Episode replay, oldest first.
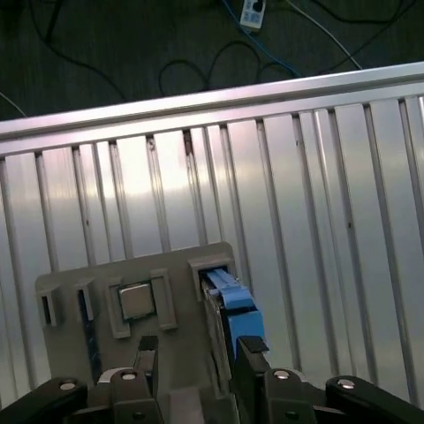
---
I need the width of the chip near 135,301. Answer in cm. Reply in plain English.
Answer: It's about 3.3 cm across.
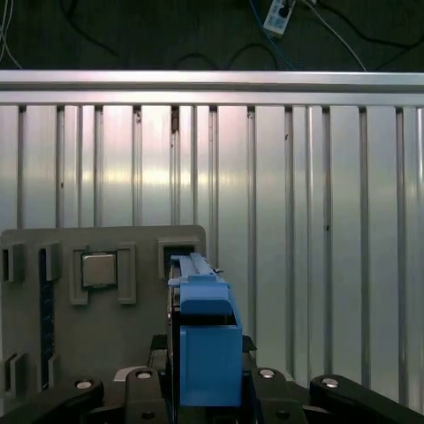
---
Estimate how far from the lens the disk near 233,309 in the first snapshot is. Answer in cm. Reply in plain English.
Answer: 21.3 cm.
